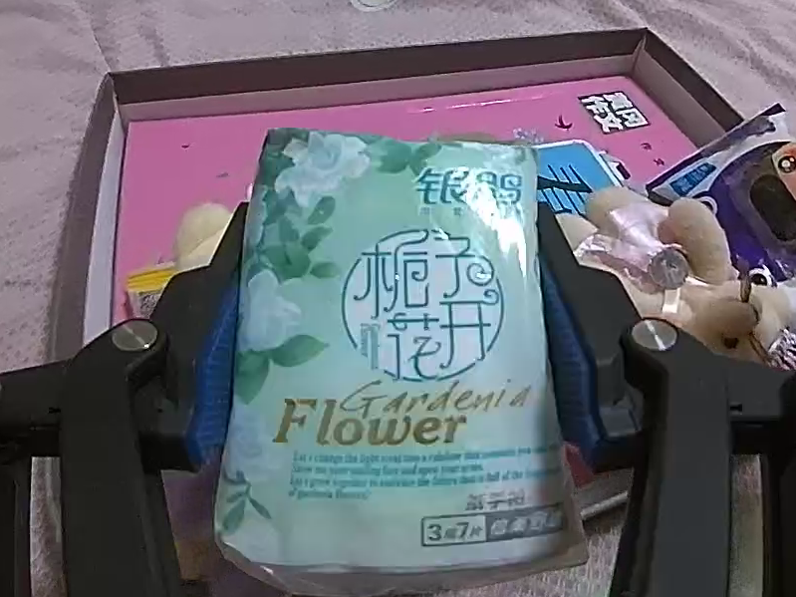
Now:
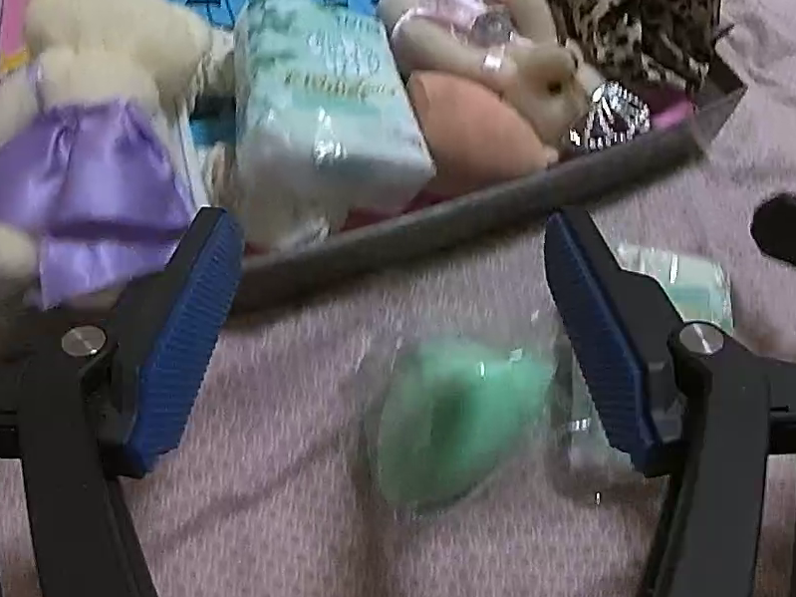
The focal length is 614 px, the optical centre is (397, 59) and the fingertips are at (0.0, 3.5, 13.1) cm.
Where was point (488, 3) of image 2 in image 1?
[664, 240]
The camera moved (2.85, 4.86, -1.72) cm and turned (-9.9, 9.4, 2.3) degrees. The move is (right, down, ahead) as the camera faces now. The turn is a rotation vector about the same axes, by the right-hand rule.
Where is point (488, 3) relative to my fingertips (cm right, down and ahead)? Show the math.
Same point in image 1: (664, 240)
Lens distortion: too large to triangulate
Depth ≈ 24.8 cm
Right of the camera = (x - centre x) * depth / focal length = (488 - 397) * 24.8 / 614 = 3.7 cm
Down from the camera = (y - centre y) * depth / focal length = (3 - 59) * 24.8 / 614 = -2.3 cm
Offset = (right, down, depth) - fingertips = (3.7, -2.3, 24.8) - (0.0, 3.5, 13.1) = (3.7, -5.8, 11.7) cm
Between the fingers? no
